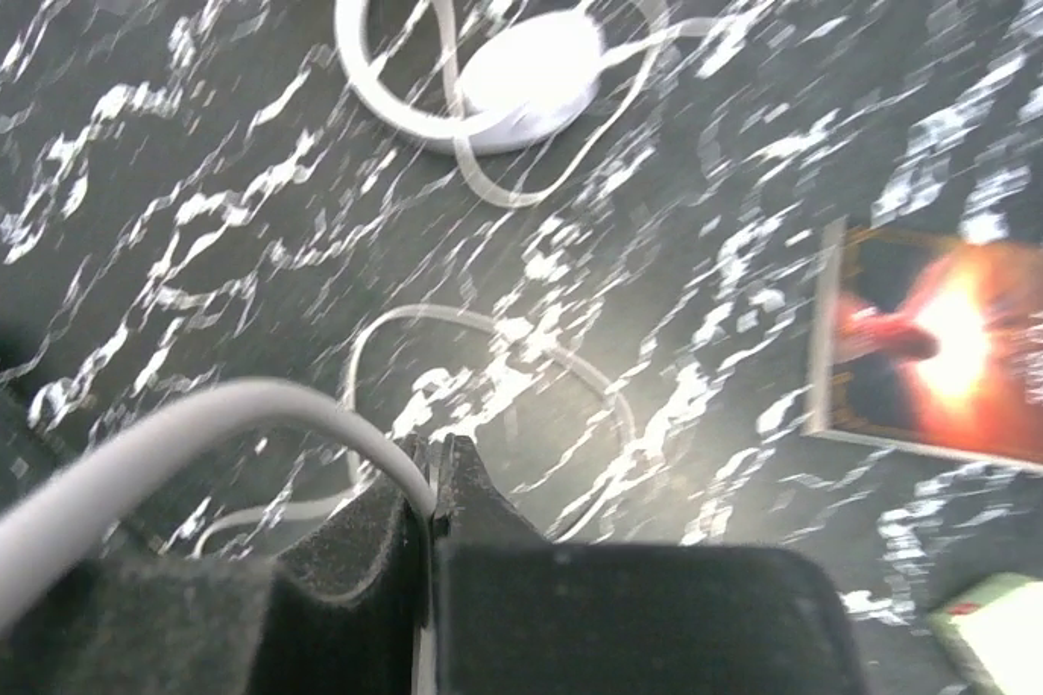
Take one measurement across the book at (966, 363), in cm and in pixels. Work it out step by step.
Real size ≈ 14.3 cm
Endpoints: (955, 458), (981, 245)
Size in pixels = √((981 − 955)² + (458 − 245)²) = 215 px
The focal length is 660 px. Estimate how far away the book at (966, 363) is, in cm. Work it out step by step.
Distance from the camera = focal length × real size ÷ size in pixels = 660 × 14.3 ÷ 215 = 43.9 cm
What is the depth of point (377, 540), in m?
0.084
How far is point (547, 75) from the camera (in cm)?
39.2
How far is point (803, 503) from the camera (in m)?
0.422
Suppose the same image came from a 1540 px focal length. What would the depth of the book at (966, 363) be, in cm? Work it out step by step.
Distance from the camera = focal length × real size ÷ size in pixels = 1540 × 14.3 ÷ 215 = 102.4 cm
